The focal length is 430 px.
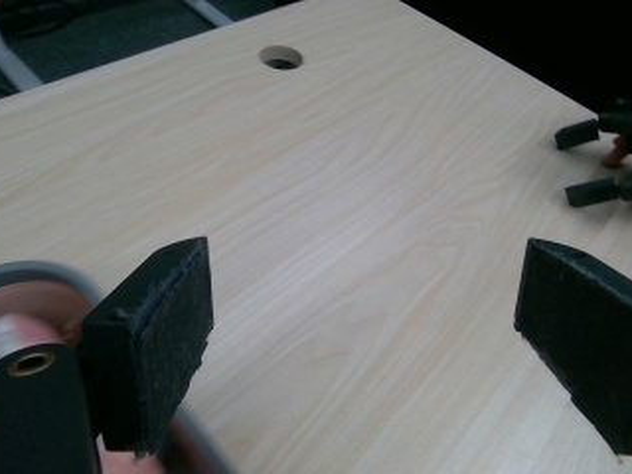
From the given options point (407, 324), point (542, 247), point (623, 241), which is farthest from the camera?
point (623, 241)

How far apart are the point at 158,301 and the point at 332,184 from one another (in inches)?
12.37

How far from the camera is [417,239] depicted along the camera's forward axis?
354 mm

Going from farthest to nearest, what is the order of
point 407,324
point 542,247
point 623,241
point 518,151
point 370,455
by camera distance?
point 518,151
point 623,241
point 407,324
point 370,455
point 542,247

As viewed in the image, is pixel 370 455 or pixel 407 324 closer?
pixel 370 455

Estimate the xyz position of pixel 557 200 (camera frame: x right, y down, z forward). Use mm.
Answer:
(236, -36, 409)

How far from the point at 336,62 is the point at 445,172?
0.190 meters

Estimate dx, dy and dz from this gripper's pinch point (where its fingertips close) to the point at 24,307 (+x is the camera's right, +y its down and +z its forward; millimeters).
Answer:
(-152, 26, 94)

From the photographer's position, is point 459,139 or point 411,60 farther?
point 411,60

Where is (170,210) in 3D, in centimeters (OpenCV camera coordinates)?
(-11.3, -2.1, 33.6)

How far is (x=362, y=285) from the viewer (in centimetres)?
32.0

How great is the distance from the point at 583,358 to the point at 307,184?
12.21 inches

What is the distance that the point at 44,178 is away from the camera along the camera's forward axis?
337mm

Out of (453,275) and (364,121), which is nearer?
(453,275)

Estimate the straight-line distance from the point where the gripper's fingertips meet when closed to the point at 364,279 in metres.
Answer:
0.213

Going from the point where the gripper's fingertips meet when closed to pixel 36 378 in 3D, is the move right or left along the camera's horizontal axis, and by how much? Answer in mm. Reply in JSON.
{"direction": "left", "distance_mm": 51}

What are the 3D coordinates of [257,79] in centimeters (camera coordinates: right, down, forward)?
(-6.1, -16.5, 45.1)

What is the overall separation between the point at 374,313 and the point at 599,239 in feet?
0.784

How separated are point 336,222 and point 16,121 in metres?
0.283

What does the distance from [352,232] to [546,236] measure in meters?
0.179

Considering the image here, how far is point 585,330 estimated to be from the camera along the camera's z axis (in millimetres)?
76

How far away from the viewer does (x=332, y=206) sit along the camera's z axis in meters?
0.362

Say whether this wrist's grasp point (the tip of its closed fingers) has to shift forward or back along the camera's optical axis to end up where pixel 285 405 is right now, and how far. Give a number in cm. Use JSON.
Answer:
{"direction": "forward", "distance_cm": 14.8}

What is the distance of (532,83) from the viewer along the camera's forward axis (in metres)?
0.530

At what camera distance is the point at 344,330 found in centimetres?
29.5

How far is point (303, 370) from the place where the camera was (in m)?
0.275

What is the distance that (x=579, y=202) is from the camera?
390mm
